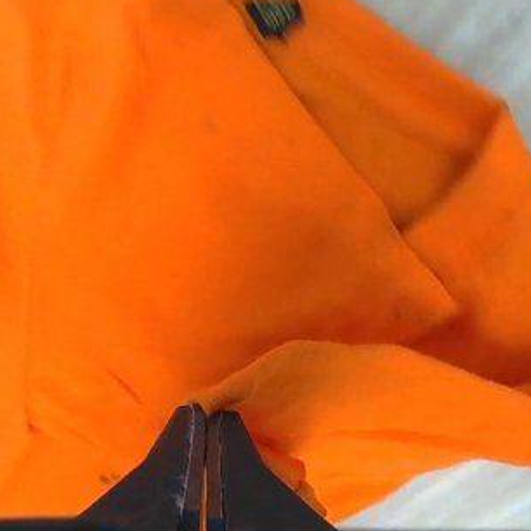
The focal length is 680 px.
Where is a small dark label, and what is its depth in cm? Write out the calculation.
Location: (276, 14)
Edge pixels: (249, 16), (303, 19)
Size in pixels = sqrt((303 - 249)^2 + (19 - 16)^2) = 54 px
True size: about 1.7 cm
Depth = focal length * true size / size in pixels = 680 * 1.7 / 54 = 21.4 cm
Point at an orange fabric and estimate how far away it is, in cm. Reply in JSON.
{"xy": [150, 205], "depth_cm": 24.8}
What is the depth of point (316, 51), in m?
0.215
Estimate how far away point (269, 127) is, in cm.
22.6
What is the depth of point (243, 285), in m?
0.248
